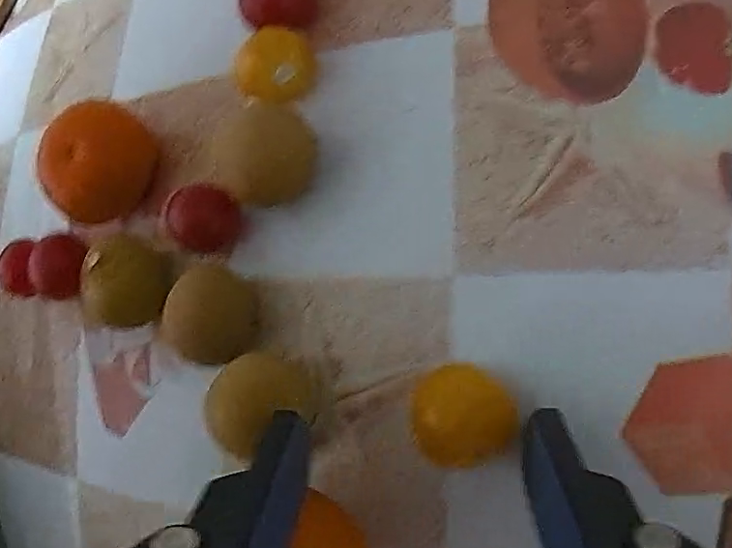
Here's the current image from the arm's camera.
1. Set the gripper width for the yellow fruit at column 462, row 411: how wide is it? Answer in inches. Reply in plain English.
It measures about 0.8 inches.
